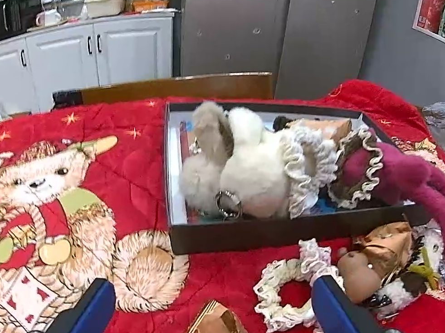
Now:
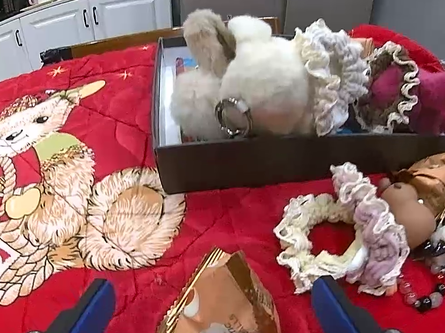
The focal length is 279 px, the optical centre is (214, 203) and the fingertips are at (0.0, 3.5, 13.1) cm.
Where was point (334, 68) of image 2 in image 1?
[310, 160]
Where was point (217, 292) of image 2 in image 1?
[212, 330]
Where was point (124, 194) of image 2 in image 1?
[142, 252]
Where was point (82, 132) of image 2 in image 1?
[101, 191]
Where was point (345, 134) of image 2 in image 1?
[314, 213]
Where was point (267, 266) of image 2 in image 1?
[248, 313]
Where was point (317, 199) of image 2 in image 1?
[288, 263]
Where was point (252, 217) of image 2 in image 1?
[239, 276]
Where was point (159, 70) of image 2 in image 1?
[167, 136]
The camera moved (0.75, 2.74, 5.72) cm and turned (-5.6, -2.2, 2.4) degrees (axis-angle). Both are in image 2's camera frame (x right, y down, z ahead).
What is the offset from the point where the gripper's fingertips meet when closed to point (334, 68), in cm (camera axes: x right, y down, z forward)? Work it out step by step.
Same point in image 1: (310, 160)
Lens distortion: too large to triangulate
Depth ≈ 15.4 cm
Right of the camera ≈ 7.8 cm
Down from the camera ≈ -8.8 cm
From the fingertips = (right, down, depth) - fingertips = (7.8, -8.8, 15.4) - (0.0, 3.5, 13.1) = (7.8, -12.3, 2.3) cm
Between the fingers? no
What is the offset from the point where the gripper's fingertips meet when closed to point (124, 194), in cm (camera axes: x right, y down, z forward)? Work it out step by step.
Same point in image 1: (142, 252)
Lens distortion: too large to triangulate
Depth ≈ 17.4 cm
Right of the camera ≈ -5.8 cm
Down from the camera ≈ -0.6 cm
From the fingertips = (right, down, depth) - fingertips = (-5.8, -0.6, 17.4) - (0.0, 3.5, 13.1) = (-5.8, -4.1, 4.3) cm
Between the fingers? no
